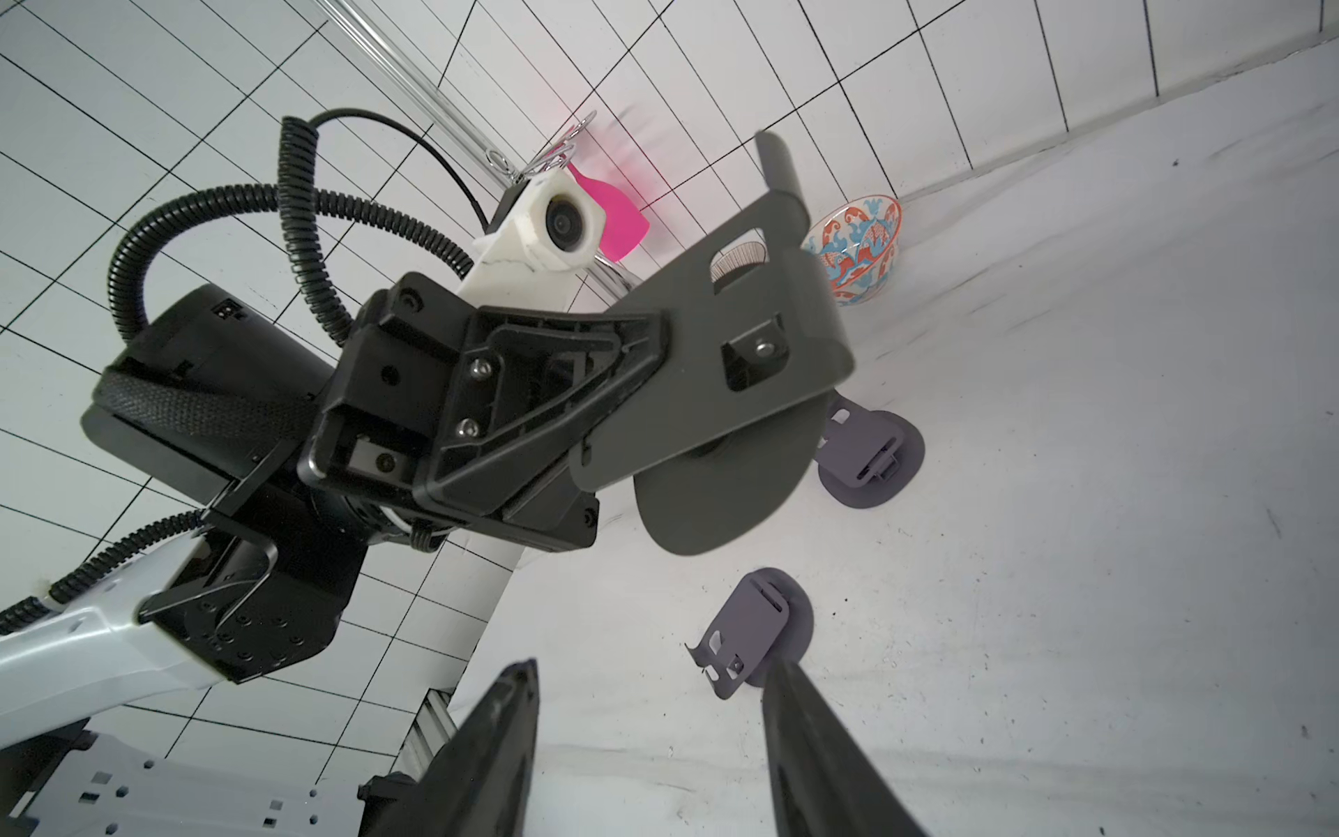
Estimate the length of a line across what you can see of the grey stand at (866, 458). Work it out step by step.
Actual size ≈ 7.8 cm
Opposite edges: (849, 506), (884, 411)
Apparent size = √((884 − 849)² + (506 − 411)²) = 101 px
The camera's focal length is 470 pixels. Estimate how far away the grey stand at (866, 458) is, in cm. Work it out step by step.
Depth = focal length × actual size / apparent size = 470 × 7.8 / 101 = 36.3 cm
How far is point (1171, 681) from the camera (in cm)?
21.9
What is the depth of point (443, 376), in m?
0.160
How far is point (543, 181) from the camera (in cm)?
19.7
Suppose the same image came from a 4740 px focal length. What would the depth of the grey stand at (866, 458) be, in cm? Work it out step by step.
Depth = focal length × actual size / apparent size = 4740 × 7.8 / 101 = 366.1 cm
